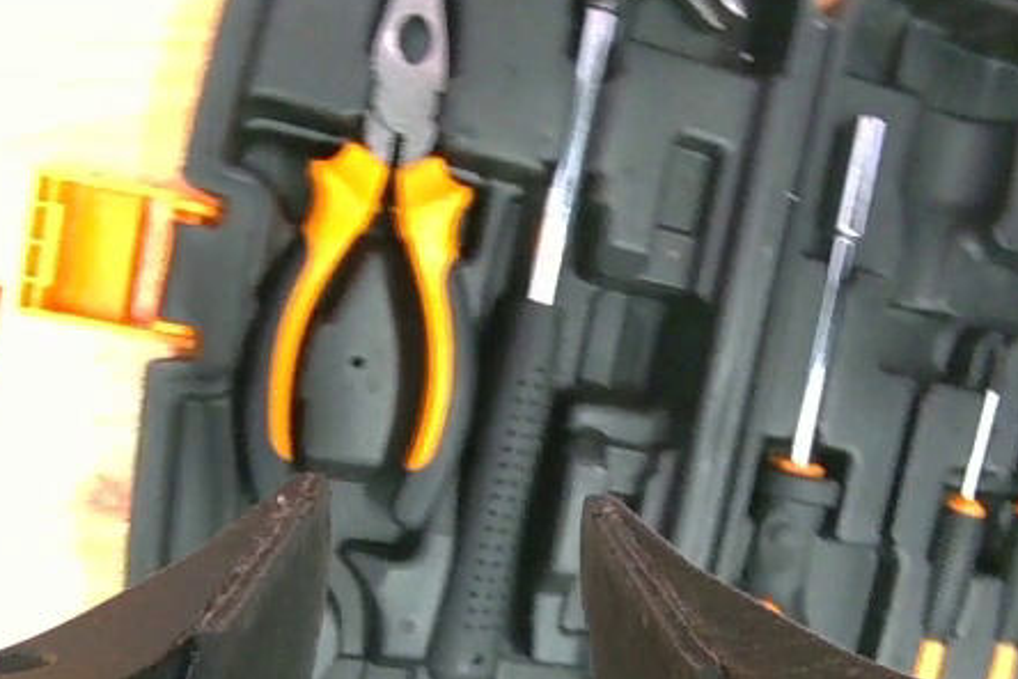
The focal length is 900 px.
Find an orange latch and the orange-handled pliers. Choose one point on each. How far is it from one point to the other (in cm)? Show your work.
Orange latch: at (99, 239), depth: about 21.9 cm
Orange-handled pliers: at (393, 154), depth: about 22.1 cm
Gap in the image plane: about 7.5 cm
Depth gap = 22.1 - 21.9 = 0.2 cm
Straight-line distance = sqrt(gap in the image plane^2 + depth gap^2) = sqrt(7.5^2 + 0.2^2) = 7.5 cm
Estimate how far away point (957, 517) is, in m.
0.276
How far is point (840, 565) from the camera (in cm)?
27.2
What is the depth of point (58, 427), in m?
0.228
